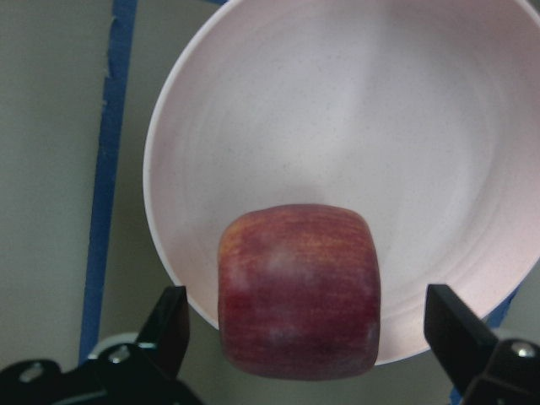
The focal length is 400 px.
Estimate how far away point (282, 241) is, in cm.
14.5
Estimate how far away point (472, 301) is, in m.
0.211
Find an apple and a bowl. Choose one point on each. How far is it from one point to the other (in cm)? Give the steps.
Apple: pixel (299, 301), depth ≈ 13.8 cm
Bowl: pixel (386, 110), depth ≈ 19.0 cm
Difference across the image ≈ 9.1 cm
Depth difference = 19.0 - 13.8 = 5.2 cm
Straight-line distance = √(difference across the image² + depth difference²) = √(9.1² + 5.2²) = 10.5 cm
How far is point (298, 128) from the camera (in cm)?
19.0
